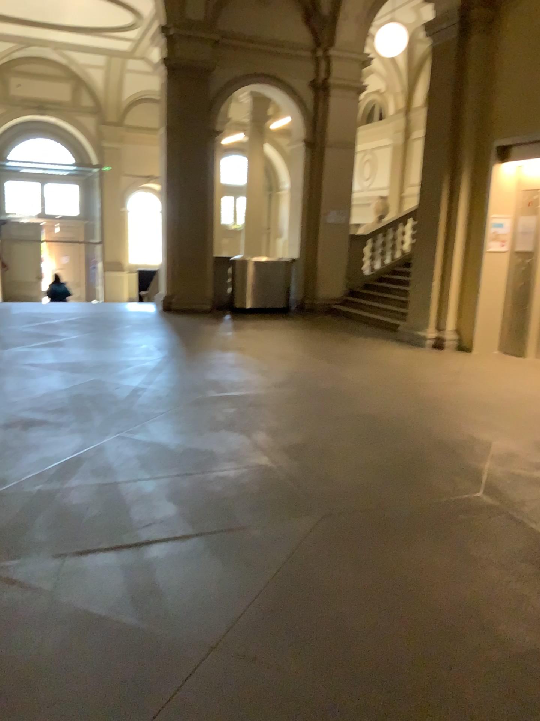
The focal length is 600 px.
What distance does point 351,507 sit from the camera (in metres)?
3.26

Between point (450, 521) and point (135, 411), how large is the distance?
2623 millimetres

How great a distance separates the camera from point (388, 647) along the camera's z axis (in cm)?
215

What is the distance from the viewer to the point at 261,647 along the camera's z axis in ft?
6.93

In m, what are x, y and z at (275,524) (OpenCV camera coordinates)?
(0.02, 0.83, 3.03)

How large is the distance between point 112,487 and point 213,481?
573mm

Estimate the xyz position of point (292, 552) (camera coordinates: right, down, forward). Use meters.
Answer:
(0.10, 0.89, 2.76)

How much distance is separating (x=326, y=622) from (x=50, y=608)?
1047 mm

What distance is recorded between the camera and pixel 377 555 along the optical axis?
109 inches

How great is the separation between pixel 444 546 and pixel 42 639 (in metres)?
1.81

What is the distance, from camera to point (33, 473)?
354cm

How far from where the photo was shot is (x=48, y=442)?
4047 mm

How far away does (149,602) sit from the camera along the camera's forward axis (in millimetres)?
2350

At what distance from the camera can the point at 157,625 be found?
2.22m

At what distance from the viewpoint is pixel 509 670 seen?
2057 millimetres

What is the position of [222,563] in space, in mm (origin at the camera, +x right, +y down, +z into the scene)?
(-216, 900, 2648)
